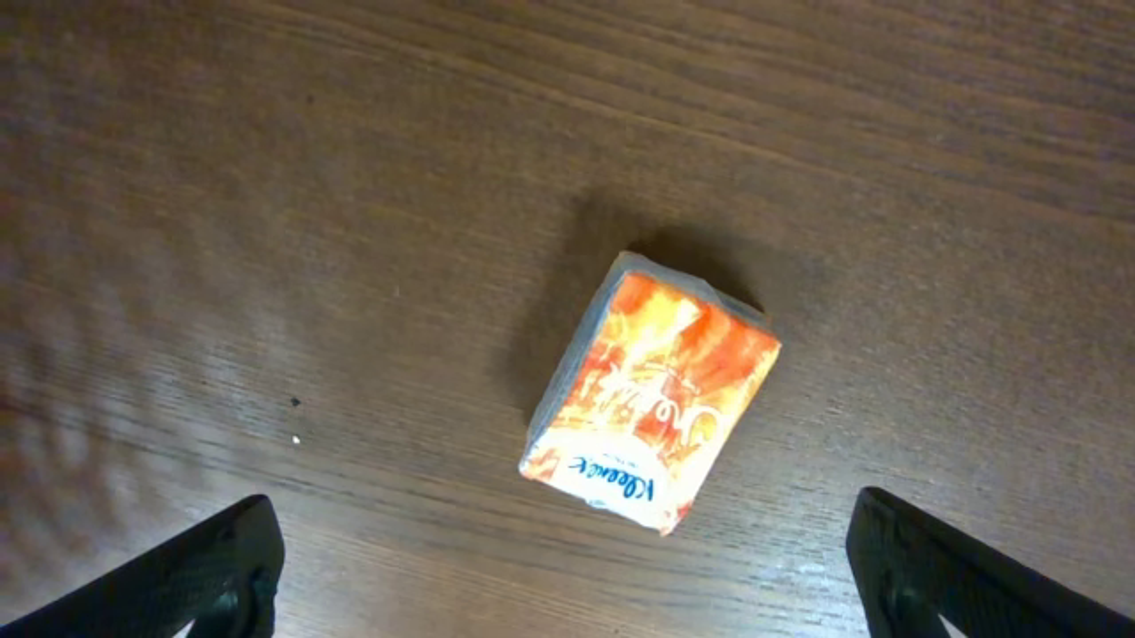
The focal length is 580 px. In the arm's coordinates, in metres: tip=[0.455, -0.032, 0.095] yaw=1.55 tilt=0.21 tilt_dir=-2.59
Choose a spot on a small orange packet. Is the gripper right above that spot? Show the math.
Small orange packet: pixel (671, 353)
Going straight down, the gripper lands at: (596, 366)
Offset right in the image ≈ 0.021 m
Offset up in the image ≈ 0.005 m
Image right, in the arm's axes = (cos(yaw), sin(yaw)) = (cos(1.55), sin(1.55)) = (0.021, 1.000)
Image up, in the arm's axes = (-sin(yaw), cos(yaw)) = (-1.000, 0.021)
Move = offset right * image right + offset up * image up = 0.021 * (0.021, 1.000) + 0.005 * (-1.000, 0.021) = (-0.005, 0.021) m
Goal = tip + move = (0.455, -0.032) + (-0.005, 0.021) = (0.450, -0.011) m
Distance to move = sqrt((-0.005)^2 + 0.021^2) = 0.022 m
Lined up (within 0.02 m)? 0.022 >= 0.02, so no
